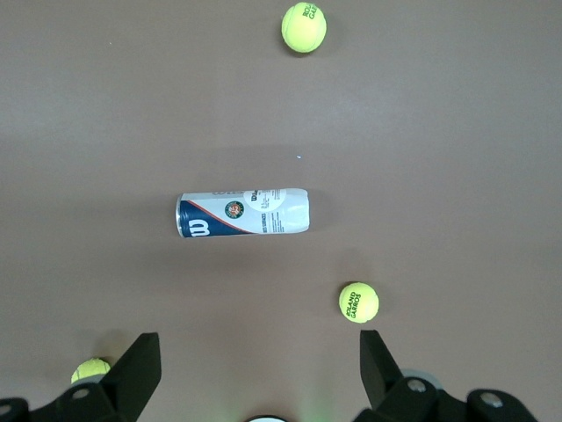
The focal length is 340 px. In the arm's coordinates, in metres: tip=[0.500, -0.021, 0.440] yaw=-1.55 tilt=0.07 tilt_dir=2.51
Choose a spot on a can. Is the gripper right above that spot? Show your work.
Can: pixel (274, 211)
Where the gripper would land: (283, 209)
Gap right in the image ≈ -0.014 m
Gap up in the image ≈ -0.003 m
Image right, in the arm's axes = (cos(yaw), sin(yaw)) = (cos(-1.55), sin(-1.55)) = (0.021, -1.000)
Image up, in the arm's axes = (-sin(yaw), cos(yaw)) = (1.000, 0.021)
Move = gap right * image right + gap up * image up = -0.014 * (0.021, -1.000) + (-0.003) * (1.000, 0.021) = (-0.003, 0.014) m
Target = tip + move = (0.500, -0.021) + (-0.003, 0.014) = (0.497, -0.007) m
Length of the move = sqrt((-0.003)^2 + 0.014^2) = 0.014 m
Lined up (within 0.02 m)? 0.014 < 0.02, so yes
